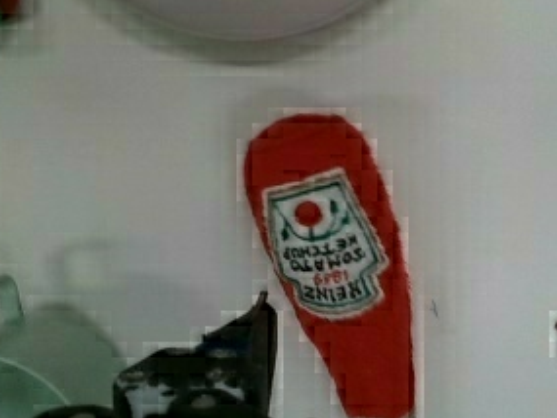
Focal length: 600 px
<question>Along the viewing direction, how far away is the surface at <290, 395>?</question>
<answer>Maybe 33.9 cm.</answer>
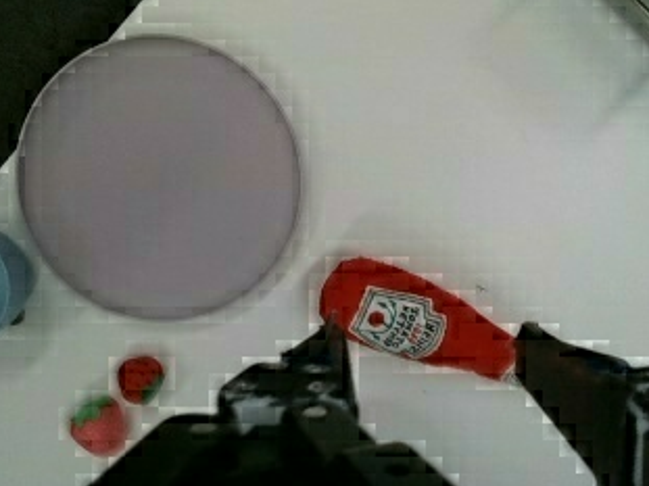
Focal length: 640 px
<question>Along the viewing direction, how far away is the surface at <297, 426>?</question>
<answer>Maybe 10.6 cm.</answer>
